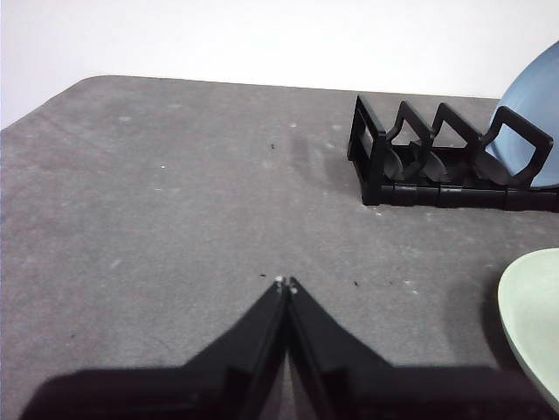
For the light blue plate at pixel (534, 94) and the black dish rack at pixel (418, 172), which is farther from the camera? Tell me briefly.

Farther: the light blue plate

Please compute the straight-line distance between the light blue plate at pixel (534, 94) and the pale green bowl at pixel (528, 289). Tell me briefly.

Approximately 29.1 cm.

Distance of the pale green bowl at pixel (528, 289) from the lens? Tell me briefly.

Somewhere near 30.0 cm.

